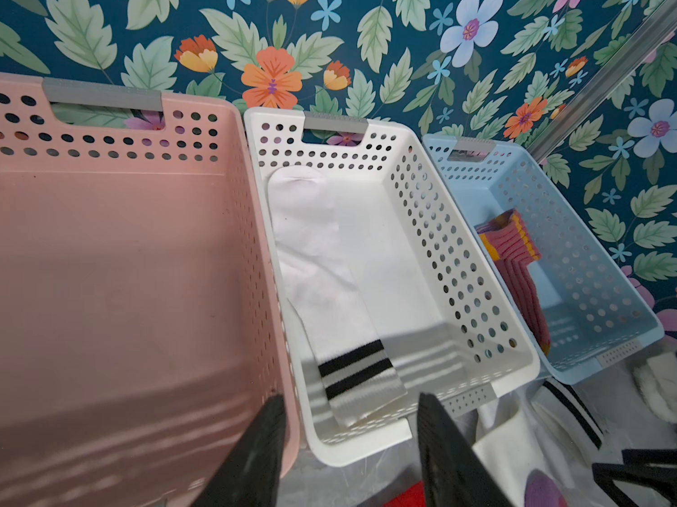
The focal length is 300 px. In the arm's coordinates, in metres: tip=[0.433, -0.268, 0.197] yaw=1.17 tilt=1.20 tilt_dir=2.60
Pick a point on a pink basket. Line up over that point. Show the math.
Pink basket: pixel (114, 363)
Where the gripper would land: (273, 469)
Offset right in the image ≈ -0.125 m
Offset up in the image ≈ 0.056 m
Image right, in the arm's axes = (cos(yaw), sin(yaw)) = (cos(1.17), sin(1.17)) = (0.390, 0.921)
Image up, in the arm's axes = (-sin(yaw), cos(yaw)) = (-0.921, 0.390)
Move = offset right × image right + offset up × image up = -0.125 × (0.390, 0.921) + 0.056 × (-0.921, 0.390) = (-0.100, -0.093) m
New position = tip + move = (0.433, -0.268) + (-0.100, -0.093) = (0.333, -0.361) m
Length of the move = √((-0.100)² + (-0.093)²) = 0.137 m
Already lined up (within 0.02 m)? 0.137 ≥ 0.02, so no
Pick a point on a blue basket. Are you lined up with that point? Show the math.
Blue basket: pixel (601, 320)
Where the gripper would land: (273, 469)
Offset right in the image ≈ 0.396 m
Offset up in the image ≈ 0.158 m
Image right, in the arm's axes = (cos(yaw), sin(yaw)) = (cos(1.17), sin(1.17)) = (0.390, 0.921)
Image up, in the arm's axes = (-sin(yaw), cos(yaw)) = (-0.921, 0.390)
Move = offset right × image right + offset up × image up = 0.396 × (0.390, 0.921) + 0.158 × (-0.921, 0.390) = (0.009, 0.426) m
New position = tip + move = (0.433, -0.268) + (0.009, 0.426) = (0.442, 0.158) m
Length of the move = √(0.009² + 0.426²) = 0.426 m
Lined up (within 0.02 m)? 0.426 ≥ 0.02, so no
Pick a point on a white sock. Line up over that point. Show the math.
White sock: pixel (357, 372)
Where the gripper would land: (273, 469)
Offset right in the image ≈ 0.063 m
Offset up in the image ≈ 0.069 m
Image right, in the arm's axes = (cos(yaw), sin(yaw)) = (cos(1.17), sin(1.17)) = (0.390, 0.921)
Image up, in the arm's axes = (-sin(yaw), cos(yaw)) = (-0.921, 0.390)
Move = offset right × image right + offset up × image up = 0.063 × (0.390, 0.921) + 0.069 × (-0.921, 0.390) = (-0.039, 0.085) m
New position = tip + move = (0.433, -0.268) + (-0.039, 0.085) = (0.394, -0.183) m
Length of the move = √((-0.039)² + 0.085²) = 0.094 m
Already lined up (within 0.02 m)? 0.094 ≥ 0.02, so no
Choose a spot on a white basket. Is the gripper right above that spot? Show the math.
White basket: pixel (439, 305)
Where the gripper would land: (273, 469)
Offset right in the image ≈ 0.163 m
Offset up in the image ≈ 0.151 m
Image right, in the arm's axes = (cos(yaw), sin(yaw)) = (cos(1.17), sin(1.17)) = (0.390, 0.921)
Image up, in the arm's axes = (-sin(yaw), cos(yaw)) = (-0.921, 0.390)
Move = offset right × image right + offset up × image up = 0.163 × (0.390, 0.921) + 0.151 × (-0.921, 0.390) = (-0.076, 0.209) m
New position = tip + move = (0.433, -0.268) + (-0.076, 0.209) = (0.357, -0.059) m
Length of the move = √((-0.076)² + 0.209²) = 0.222 m
Lined up (within 0.02 m)? 0.222 ≥ 0.02, so no
